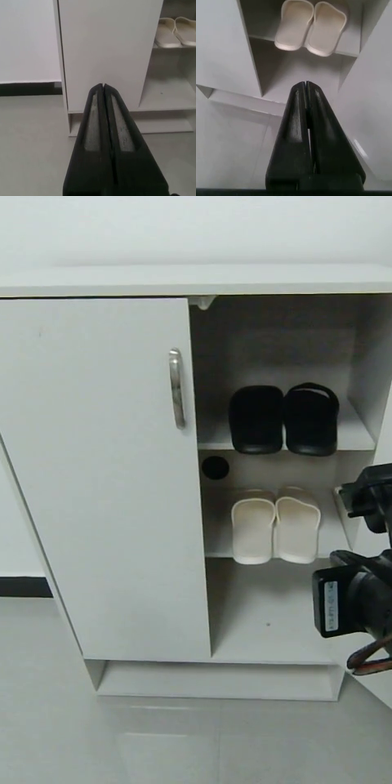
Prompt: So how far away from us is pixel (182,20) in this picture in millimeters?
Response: Close to 585 mm.

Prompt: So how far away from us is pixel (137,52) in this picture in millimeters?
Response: Close to 474 mm.

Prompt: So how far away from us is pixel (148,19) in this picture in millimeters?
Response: Close to 425 mm.

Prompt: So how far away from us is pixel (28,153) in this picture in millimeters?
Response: Close to 622 mm.

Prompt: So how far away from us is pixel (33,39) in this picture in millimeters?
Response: Close to 669 mm.

